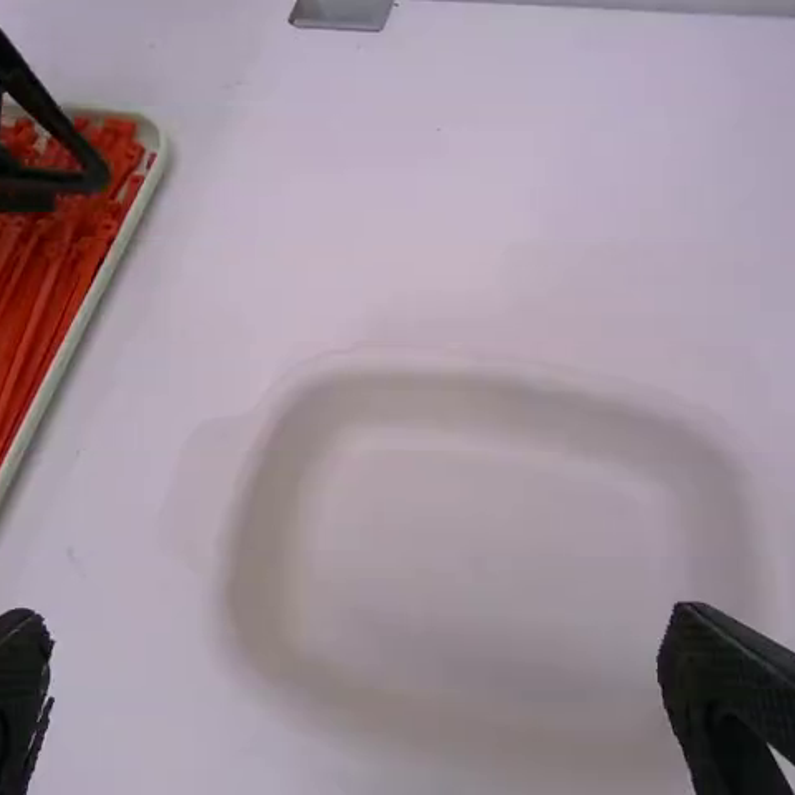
Input: How much space is there between your fingertips and the white dish at (318, 390)?
A: 17.9 centimeters
B: 32.6 centimeters
Output: A
